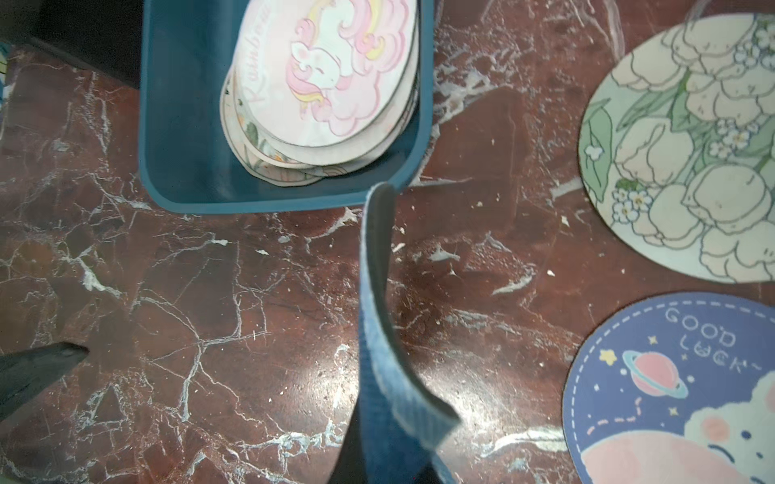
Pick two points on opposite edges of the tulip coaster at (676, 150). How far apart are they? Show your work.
Actual span ≈ 17.2 cm
Edges: (676, 26), (676, 270)
Apparent span = 270 - 26 = 244 px
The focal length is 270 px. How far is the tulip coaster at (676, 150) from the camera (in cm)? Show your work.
Depth = focal length · actual span / apparent span = 270 · 17.2 / 244 = 19.0 cm
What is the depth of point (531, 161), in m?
0.226
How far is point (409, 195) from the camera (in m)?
0.248
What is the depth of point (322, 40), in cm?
24.6
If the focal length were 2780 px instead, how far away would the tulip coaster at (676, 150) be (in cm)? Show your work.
Depth = focal length · actual span / apparent span = 2780 · 17.2 / 244 = 196.0 cm
